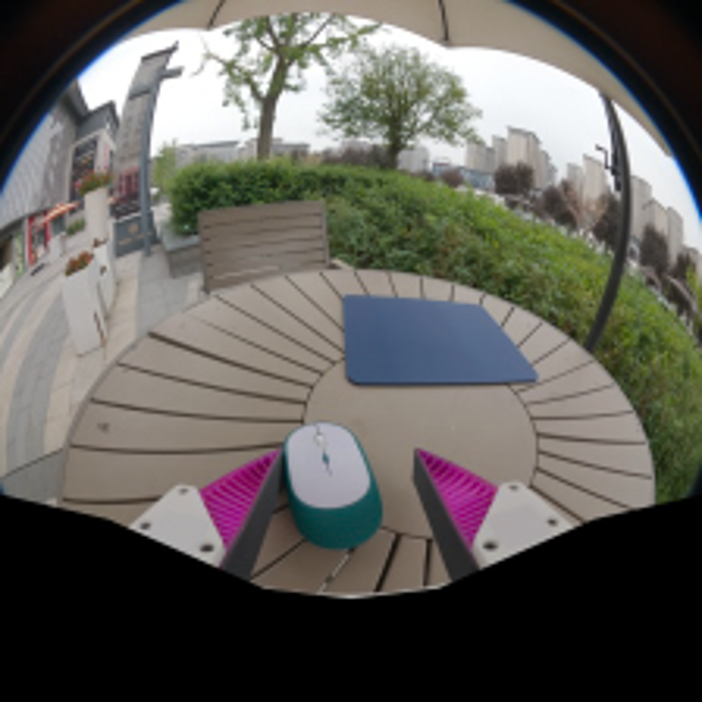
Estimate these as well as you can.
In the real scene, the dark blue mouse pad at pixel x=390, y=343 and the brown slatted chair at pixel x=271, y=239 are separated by 71.8 centimeters, point to point.
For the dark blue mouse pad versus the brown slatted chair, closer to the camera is the dark blue mouse pad.
